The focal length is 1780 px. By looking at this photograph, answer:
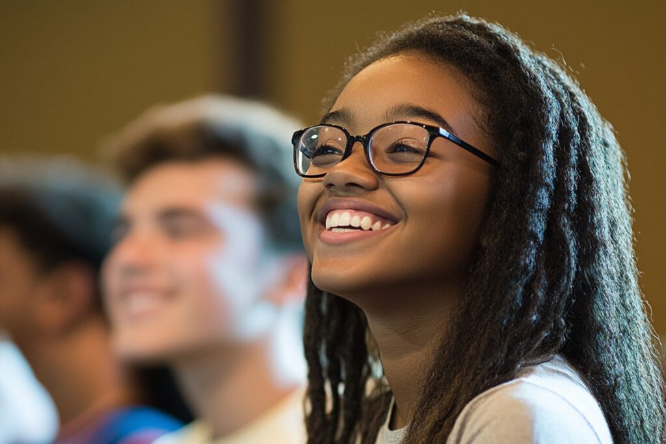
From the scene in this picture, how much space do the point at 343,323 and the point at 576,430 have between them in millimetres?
960

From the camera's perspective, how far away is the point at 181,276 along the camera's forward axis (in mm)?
4422

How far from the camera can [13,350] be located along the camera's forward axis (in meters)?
6.31

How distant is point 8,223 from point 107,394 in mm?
581

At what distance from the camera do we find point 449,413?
217 centimetres

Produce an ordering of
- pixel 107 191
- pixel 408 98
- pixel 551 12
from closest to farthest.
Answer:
pixel 408 98 < pixel 551 12 < pixel 107 191

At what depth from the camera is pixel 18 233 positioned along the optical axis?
519 centimetres

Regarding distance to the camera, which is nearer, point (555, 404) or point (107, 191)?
point (555, 404)

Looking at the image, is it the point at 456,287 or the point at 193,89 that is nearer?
the point at 456,287

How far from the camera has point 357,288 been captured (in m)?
2.32

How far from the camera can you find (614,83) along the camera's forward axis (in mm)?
4738

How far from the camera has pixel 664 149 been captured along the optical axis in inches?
183

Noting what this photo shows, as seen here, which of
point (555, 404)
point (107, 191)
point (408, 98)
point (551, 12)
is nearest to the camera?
point (555, 404)

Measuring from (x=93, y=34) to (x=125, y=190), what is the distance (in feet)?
9.66

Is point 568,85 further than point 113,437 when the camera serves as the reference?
No

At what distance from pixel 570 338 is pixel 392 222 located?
11.2 inches

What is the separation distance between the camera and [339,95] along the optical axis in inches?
104

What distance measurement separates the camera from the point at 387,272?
2291mm

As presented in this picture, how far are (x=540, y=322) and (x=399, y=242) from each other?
0.21 metres

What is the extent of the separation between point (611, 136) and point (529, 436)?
793 millimetres

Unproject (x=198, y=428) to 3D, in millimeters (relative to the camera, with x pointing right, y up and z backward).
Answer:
(-364, -556, -4801)

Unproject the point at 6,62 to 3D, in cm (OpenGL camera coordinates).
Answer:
(-148, 72, -809)

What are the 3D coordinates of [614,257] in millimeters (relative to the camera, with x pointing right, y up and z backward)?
(382, -48, -2412)
